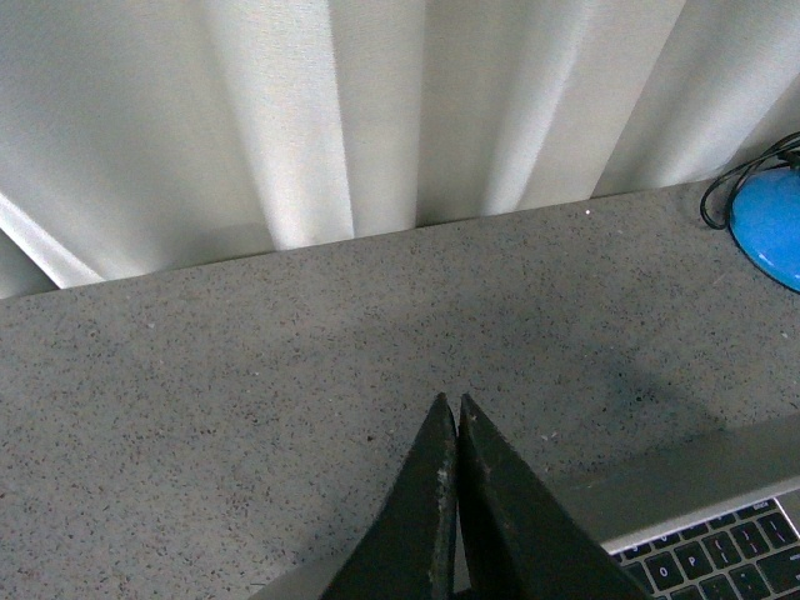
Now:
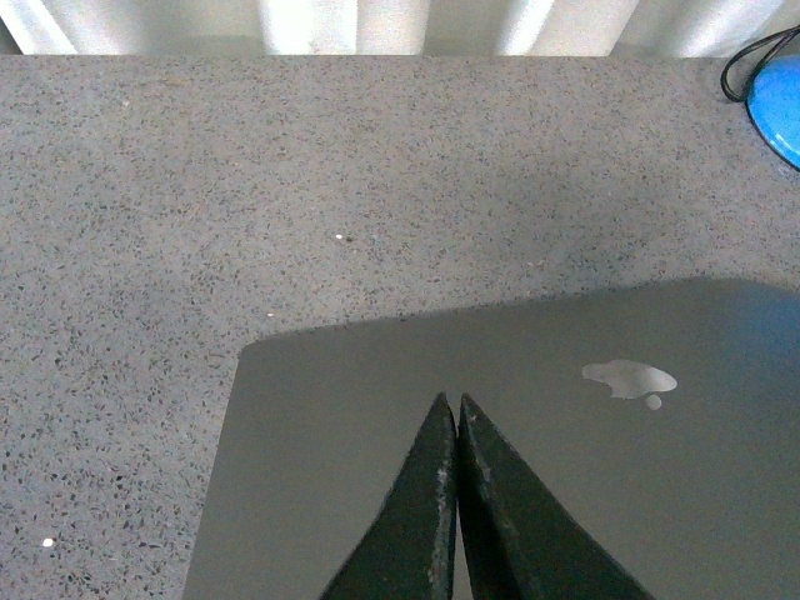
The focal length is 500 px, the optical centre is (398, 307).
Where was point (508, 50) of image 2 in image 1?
[495, 209]
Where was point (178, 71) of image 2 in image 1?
[195, 283]
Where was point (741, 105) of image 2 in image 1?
[725, 230]
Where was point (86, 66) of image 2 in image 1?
[114, 293]
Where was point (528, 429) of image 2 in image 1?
out of view
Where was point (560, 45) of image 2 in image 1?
[544, 197]
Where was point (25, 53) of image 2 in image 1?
[61, 287]
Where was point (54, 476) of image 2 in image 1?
out of view
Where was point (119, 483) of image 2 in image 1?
out of view
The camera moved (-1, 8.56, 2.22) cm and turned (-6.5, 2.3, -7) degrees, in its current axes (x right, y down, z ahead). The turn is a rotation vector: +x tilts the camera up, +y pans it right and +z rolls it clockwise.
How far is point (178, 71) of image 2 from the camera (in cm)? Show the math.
Match in image 1: (195, 283)
Lens distortion: small
Without the rotation = (195, 283) rotated by (6.5, -2.3, 7) degrees = (176, 198)
Parallax in y = 198 − 71 = 127 px
Pixels from centre = 198 − 307 = -109 px
Depth = (focal length × move down − pixels from centre × move ahead) / parallax = (500 × 8.56 − (-109) × 2.22) / 127 = (4280 − (-241.98)) / 127 = 4521.98 / 127 = 35.6 cm
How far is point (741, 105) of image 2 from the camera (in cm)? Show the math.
Match in image 1: (725, 230)
Lens distortion: small
Without the rotation = (725, 230) rotated by (6.5, -2.3, 7) degrees = (713, 213)
Parallax in y = 213 − 105 = 108 px
Pixels from centre = 213 − 307 = -94 px
Depth = (focal length × move down − pixels from centre × move ahead) / parallax = (500 × 8.56 − (-94) × 2.22) / 108 = (4280 − (-208.68)) / 108 = 4488.68 / 108 = 41.6 cm
